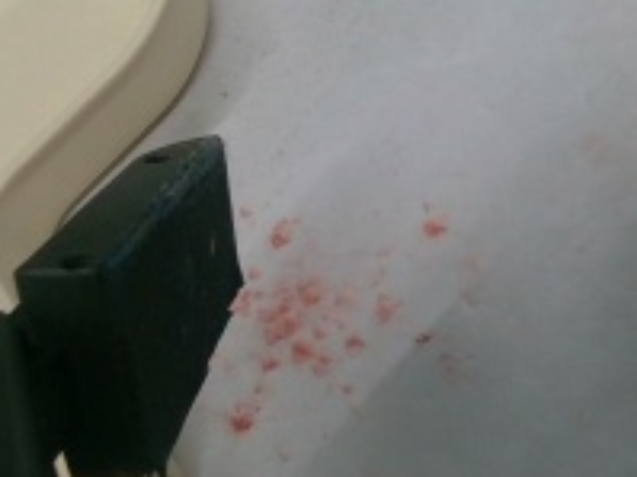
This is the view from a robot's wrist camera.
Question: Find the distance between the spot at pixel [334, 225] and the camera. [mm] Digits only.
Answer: 140

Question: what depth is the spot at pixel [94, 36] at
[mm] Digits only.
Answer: 189

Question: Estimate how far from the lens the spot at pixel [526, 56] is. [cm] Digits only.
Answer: 13.5

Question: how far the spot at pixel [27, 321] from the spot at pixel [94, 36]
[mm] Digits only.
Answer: 128

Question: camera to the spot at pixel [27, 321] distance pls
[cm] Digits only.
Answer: 8.0

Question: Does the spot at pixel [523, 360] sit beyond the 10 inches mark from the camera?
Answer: Nope.

